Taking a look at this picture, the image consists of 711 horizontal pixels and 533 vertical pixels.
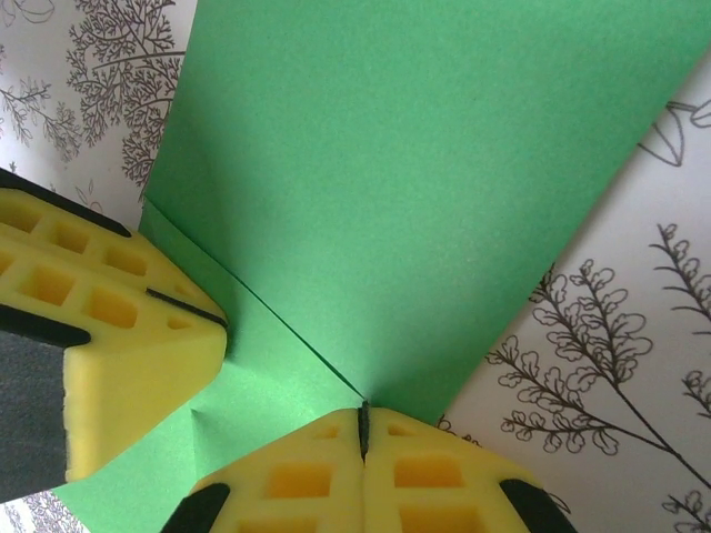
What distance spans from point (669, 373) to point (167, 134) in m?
0.120

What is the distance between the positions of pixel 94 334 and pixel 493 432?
0.076 meters

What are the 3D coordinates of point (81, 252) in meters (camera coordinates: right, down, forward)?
(-0.067, -0.003, 0.103)

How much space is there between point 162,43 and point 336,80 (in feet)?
0.182

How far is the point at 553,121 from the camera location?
6.7cm

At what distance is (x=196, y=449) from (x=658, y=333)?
0.395 ft

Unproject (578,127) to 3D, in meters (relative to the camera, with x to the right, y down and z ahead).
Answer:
(0.034, -0.021, 0.066)

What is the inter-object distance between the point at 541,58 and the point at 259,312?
0.258 feet

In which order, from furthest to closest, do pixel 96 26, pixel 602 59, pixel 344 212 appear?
pixel 96 26, pixel 344 212, pixel 602 59

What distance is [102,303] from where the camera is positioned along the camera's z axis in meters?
0.090

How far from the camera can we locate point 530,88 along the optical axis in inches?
2.68

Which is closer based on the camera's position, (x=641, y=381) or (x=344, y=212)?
(x=641, y=381)

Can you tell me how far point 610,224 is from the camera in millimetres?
66

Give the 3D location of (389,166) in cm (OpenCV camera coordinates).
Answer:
(0.6, -1.9, 8.3)

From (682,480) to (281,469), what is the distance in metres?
0.063

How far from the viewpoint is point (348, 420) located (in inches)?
3.29

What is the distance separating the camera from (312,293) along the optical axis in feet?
0.316

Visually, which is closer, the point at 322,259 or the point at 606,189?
the point at 606,189

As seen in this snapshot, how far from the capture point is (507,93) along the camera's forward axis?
70 mm

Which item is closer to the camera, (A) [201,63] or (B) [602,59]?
(B) [602,59]

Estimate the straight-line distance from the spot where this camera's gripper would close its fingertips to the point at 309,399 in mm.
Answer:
16

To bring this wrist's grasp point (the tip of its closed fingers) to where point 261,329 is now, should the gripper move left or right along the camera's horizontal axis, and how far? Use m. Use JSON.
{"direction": "left", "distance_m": 0.025}

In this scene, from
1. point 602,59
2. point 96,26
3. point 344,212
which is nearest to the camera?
point 602,59

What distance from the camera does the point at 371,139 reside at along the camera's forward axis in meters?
0.084

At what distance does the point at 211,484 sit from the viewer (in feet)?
0.207

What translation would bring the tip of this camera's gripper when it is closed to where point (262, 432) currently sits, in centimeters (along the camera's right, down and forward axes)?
(-2.6, 0.7, 1.8)

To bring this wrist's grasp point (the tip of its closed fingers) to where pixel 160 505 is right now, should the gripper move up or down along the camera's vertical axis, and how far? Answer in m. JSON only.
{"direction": "down", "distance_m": 0.044}
